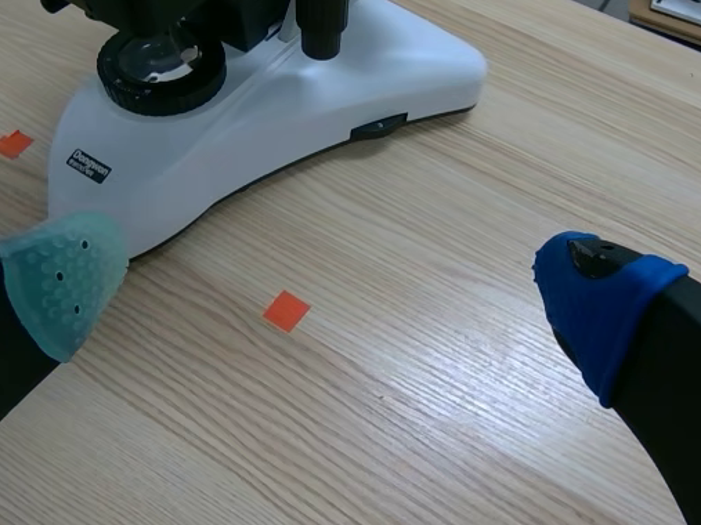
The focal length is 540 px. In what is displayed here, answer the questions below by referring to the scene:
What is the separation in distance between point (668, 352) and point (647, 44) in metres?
0.473

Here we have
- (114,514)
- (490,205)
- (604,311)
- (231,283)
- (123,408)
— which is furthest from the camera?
(490,205)

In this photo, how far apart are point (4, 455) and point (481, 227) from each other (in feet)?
0.936

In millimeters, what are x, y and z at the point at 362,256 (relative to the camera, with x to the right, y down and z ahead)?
(8, -4, 330)

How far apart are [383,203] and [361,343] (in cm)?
9.7

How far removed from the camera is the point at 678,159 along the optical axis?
0.388m

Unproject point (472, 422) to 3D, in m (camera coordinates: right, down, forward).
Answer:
(0.064, 0.084, 0.285)

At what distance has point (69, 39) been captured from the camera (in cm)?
40.2

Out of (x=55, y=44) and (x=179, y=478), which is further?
(x=55, y=44)

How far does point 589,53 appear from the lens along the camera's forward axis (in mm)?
440

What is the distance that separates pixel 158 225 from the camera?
292 millimetres

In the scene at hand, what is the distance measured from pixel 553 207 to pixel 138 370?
0.896 ft

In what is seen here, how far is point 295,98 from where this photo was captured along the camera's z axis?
312mm

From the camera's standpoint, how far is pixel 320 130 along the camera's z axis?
1.093 ft

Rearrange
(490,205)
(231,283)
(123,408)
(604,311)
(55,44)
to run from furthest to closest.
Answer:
1. (55,44)
2. (490,205)
3. (231,283)
4. (123,408)
5. (604,311)

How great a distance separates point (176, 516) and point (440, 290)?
18.0cm

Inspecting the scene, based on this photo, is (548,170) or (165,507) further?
(548,170)

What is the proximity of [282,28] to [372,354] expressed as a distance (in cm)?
19.3

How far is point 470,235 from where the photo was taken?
342 mm

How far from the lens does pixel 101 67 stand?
0.898ft

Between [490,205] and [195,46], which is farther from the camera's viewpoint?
[490,205]

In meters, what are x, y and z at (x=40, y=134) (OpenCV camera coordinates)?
(-0.203, -0.084, 0.356)

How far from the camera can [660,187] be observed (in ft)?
1.226
